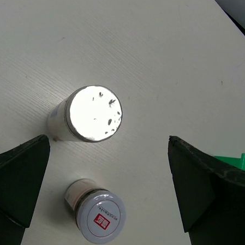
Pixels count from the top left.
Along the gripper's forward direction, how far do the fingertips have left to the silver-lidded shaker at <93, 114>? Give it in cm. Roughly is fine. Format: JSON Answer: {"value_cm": 5}
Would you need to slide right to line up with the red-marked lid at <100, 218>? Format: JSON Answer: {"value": false}
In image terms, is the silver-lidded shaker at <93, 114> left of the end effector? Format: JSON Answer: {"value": true}
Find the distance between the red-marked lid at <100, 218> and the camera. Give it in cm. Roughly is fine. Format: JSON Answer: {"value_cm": 26}
